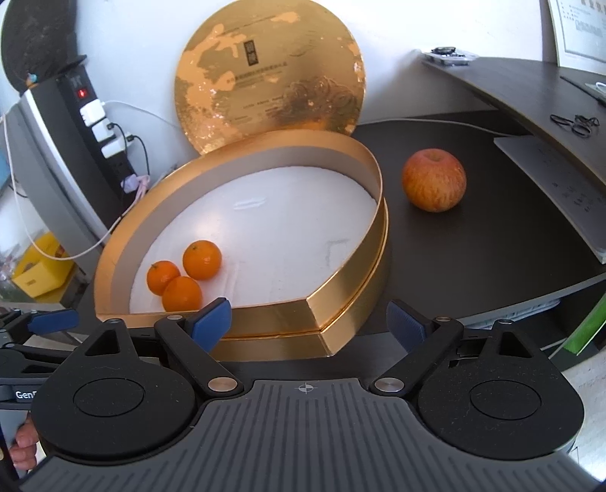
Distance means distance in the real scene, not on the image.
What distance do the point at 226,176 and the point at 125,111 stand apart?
38.3 centimetres

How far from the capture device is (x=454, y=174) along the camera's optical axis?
0.916ft

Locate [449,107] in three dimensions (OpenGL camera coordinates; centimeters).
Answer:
(30.5, 29.2, -52.1)

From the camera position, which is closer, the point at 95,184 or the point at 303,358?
the point at 303,358

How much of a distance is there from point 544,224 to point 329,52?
0.408m

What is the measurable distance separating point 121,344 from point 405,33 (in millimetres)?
615

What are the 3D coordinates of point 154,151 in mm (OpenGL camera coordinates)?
(-403, 226, -620)

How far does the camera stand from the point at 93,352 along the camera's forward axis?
2.38 inches

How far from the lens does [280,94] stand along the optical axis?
438mm

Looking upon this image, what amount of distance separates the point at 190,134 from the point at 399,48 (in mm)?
451

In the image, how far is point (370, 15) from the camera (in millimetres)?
406

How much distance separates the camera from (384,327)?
0.238 m

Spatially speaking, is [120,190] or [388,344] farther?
[120,190]

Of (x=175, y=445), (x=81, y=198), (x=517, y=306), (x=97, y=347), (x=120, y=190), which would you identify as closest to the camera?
(x=175, y=445)

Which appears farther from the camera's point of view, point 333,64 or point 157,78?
point 157,78

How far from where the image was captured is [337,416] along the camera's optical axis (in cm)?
4.6

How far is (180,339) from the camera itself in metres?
0.080

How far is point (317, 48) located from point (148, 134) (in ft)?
1.525

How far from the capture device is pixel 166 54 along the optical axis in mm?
452

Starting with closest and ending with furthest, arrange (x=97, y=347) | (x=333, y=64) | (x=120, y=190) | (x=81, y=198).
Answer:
(x=97, y=347) < (x=333, y=64) < (x=81, y=198) < (x=120, y=190)

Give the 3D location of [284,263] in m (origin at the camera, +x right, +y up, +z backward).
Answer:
(-0.029, -0.026, -0.303)

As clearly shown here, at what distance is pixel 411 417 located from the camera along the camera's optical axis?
0.044 metres

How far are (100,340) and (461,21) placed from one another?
0.680 meters
